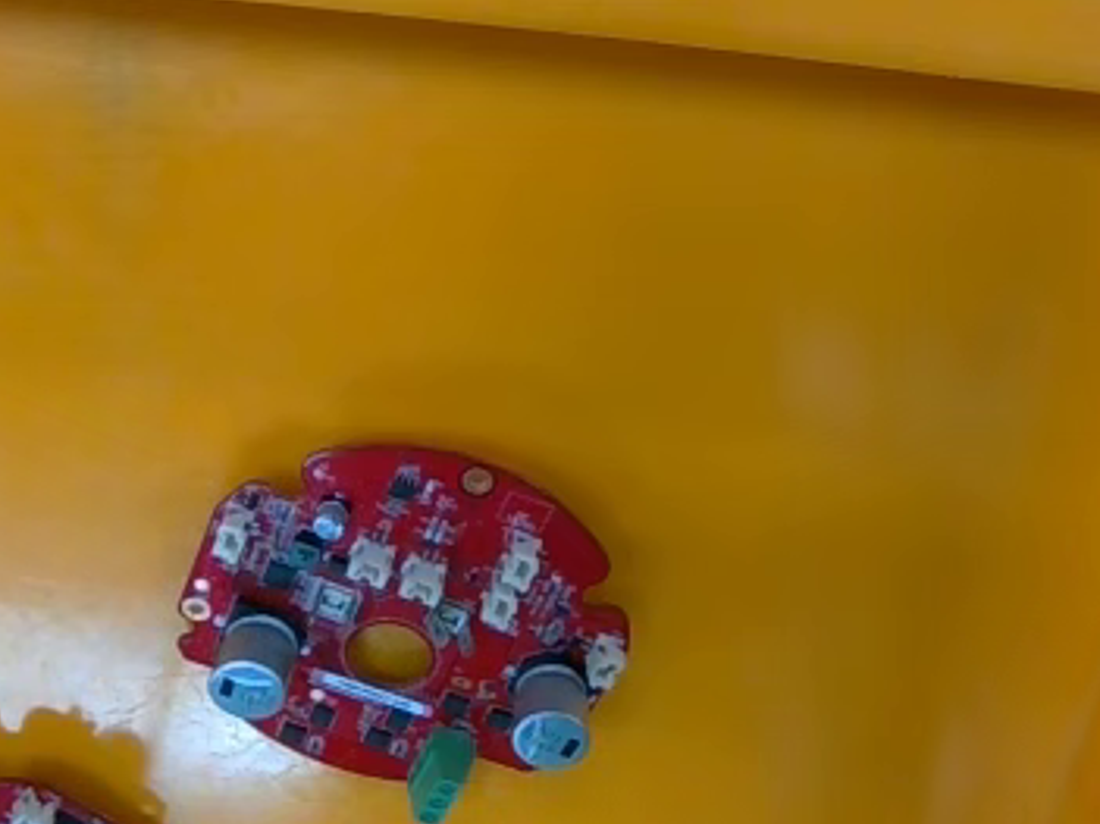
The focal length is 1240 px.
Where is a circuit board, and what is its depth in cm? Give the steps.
Position in the image: (402, 606)
Edge pixels: (215, 515), (589, 711)
Apparent size = sqrt((589 - 215)^2 + (711 - 515)^2) = 422 px
Real size ≈ 8.6 cm
Distance from the camera = focal length * real size / apparent size = 1240 * 8.6 / 422 = 25.3 cm
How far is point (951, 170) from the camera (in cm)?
23.4
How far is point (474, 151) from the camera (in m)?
0.232
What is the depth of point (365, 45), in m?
0.225
